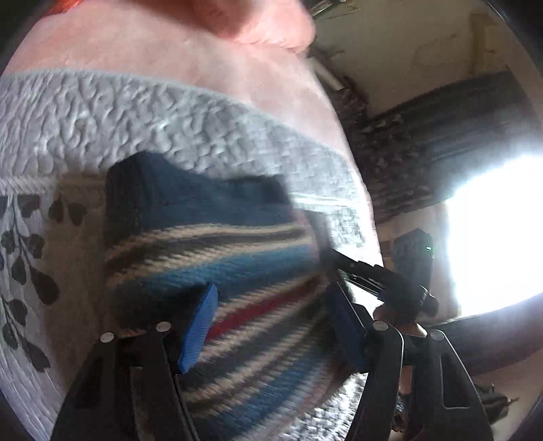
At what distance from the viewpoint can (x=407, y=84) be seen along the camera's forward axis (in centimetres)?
143.7

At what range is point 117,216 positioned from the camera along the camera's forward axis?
0.338ft

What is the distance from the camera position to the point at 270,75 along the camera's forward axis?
389mm

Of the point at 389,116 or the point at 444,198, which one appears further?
the point at 389,116

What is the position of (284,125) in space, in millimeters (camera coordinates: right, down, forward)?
(24, -196, 354)

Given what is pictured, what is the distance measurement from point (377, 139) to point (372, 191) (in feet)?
1.996

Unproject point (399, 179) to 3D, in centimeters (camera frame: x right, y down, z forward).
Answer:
(134.8, -54.3, 185.4)

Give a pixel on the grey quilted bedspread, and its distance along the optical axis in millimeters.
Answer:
[169, 112], 190 millimeters

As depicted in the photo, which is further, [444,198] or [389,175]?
[389,175]

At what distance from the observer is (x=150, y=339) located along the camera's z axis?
0.199 ft

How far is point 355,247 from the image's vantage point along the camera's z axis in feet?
1.485

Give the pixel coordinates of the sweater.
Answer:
(217,258)

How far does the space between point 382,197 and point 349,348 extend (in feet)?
7.477

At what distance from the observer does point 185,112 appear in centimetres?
20.4

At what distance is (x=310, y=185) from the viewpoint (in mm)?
363

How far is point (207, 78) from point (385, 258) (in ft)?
7.377

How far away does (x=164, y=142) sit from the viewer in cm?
18.0

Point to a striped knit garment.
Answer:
(237,258)

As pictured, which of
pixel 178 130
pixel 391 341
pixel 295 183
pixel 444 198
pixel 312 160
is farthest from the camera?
pixel 444 198

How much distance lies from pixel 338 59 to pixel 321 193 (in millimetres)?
1712
